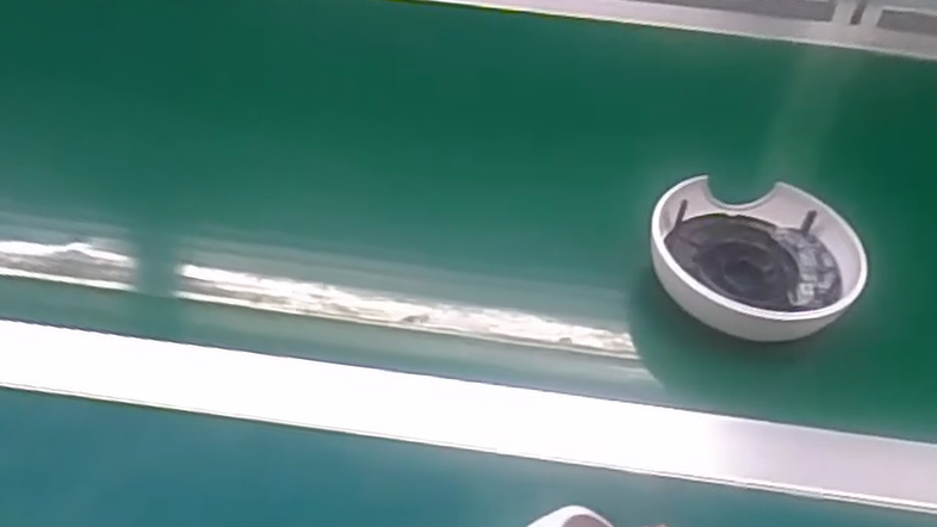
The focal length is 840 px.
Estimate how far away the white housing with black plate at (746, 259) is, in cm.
49.7
